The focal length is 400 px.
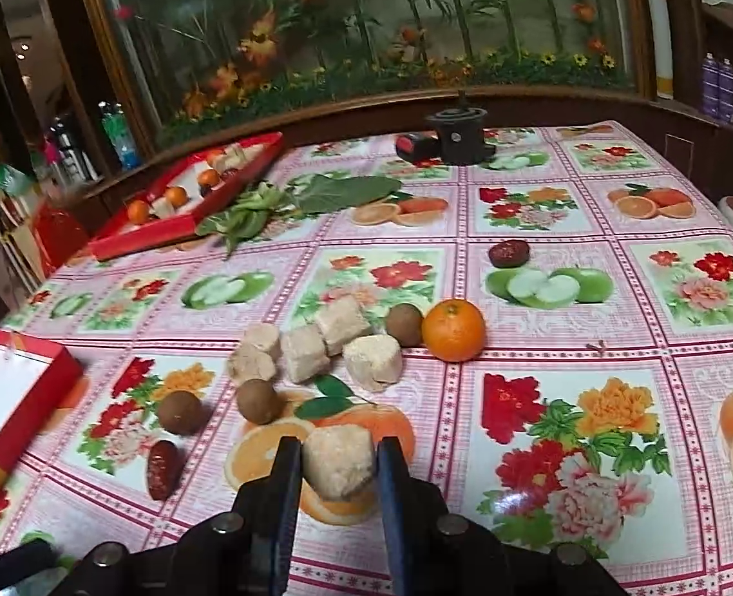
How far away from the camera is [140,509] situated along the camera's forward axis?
0.505 ft

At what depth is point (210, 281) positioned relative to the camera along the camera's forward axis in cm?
32.3

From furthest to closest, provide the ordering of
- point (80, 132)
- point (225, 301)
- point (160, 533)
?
point (80, 132) > point (225, 301) > point (160, 533)

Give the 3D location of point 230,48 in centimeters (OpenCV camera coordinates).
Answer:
(-43.8, -87.6, 111.1)

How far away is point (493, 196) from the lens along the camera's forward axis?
0.360 metres

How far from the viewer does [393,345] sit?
0.199 metres

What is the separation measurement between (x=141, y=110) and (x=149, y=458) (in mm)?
1553

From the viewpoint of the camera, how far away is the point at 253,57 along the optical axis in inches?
43.63

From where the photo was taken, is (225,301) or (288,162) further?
(288,162)

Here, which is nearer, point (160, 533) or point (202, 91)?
point (160, 533)

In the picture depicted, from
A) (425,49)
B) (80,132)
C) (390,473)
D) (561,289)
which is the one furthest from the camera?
(80,132)

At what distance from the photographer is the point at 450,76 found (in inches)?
42.93

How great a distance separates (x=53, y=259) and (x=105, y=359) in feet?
4.501

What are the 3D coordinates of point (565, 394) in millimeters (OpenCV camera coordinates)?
(97, 43, 169)

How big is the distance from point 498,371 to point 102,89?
1822 millimetres

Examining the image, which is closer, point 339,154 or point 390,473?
point 390,473

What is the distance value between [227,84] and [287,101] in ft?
0.744

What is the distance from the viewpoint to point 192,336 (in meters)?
0.264

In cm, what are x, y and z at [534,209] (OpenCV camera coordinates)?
(14.9, -8.2, 32.5)

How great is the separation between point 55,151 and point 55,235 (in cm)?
61.6

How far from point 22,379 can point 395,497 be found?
378 mm

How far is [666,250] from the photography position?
0.764 feet

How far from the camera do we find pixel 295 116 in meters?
1.173
